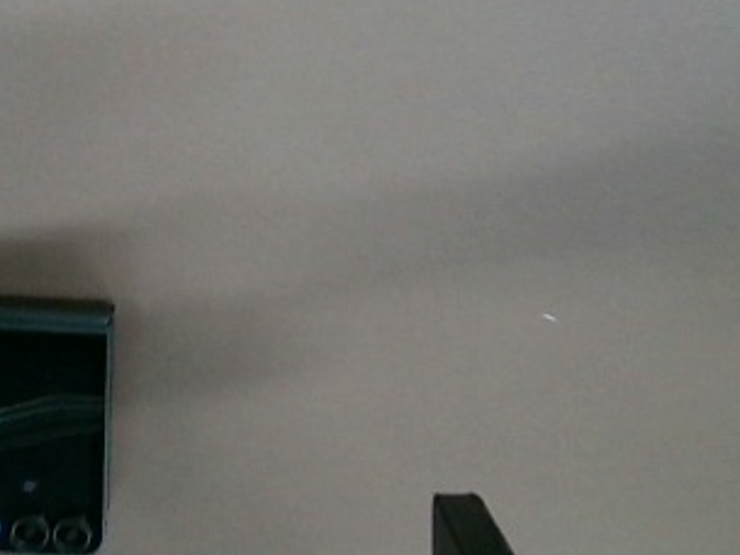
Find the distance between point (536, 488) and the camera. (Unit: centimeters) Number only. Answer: 32.8
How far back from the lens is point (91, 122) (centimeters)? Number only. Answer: 25.9
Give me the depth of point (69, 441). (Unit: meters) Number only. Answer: 0.279
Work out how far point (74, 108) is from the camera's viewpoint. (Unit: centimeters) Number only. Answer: 25.7
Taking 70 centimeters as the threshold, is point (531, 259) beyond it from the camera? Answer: No
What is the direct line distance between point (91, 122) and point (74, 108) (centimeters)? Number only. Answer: 0.6
